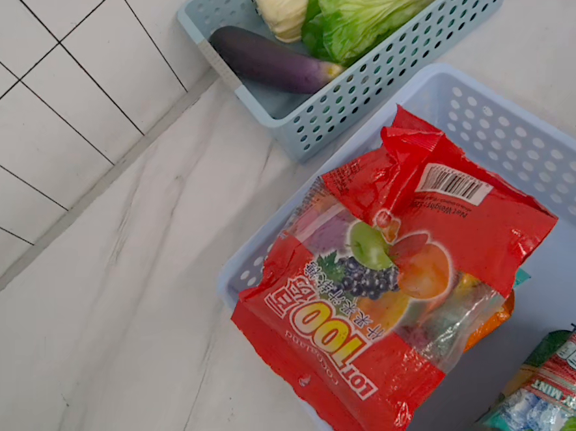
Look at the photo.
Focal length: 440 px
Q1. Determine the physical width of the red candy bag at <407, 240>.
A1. around 4.8 inches

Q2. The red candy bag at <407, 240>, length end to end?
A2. around 7.0 inches

